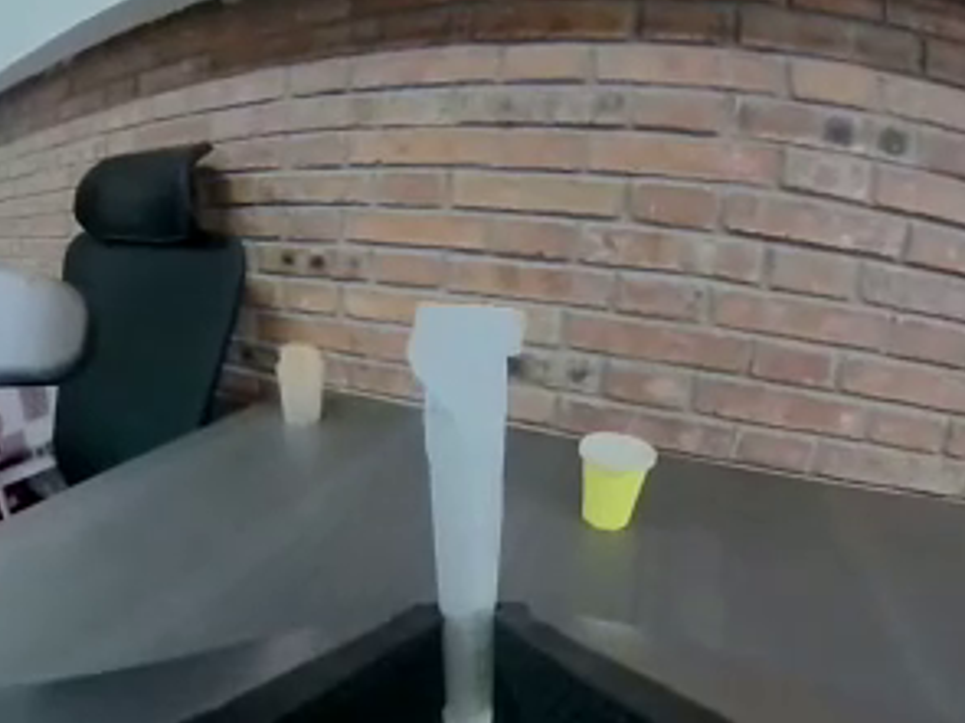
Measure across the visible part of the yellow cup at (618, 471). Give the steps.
Physical size ~ 8.7 cm
Endpoints: (618, 436), (618, 528)
Apparent size = 528 - 436 = 92 px
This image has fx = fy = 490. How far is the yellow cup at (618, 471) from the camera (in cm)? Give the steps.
Distance from the camera = focal length * physical size / apparent size = 490 * 8.7 / 92 = 46.3 cm
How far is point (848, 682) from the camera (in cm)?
26.0
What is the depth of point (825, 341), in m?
0.52
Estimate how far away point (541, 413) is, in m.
0.66
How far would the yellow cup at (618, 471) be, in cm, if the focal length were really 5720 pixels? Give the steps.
Distance from the camera = focal length * physical size / apparent size = 5720 * 8.7 / 92 = 540.9 cm
